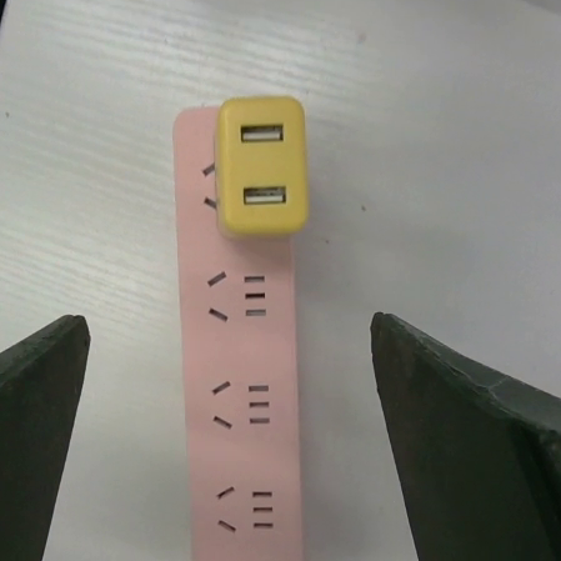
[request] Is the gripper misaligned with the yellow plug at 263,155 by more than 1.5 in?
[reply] no
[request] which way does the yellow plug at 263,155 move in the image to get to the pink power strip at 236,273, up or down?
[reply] down
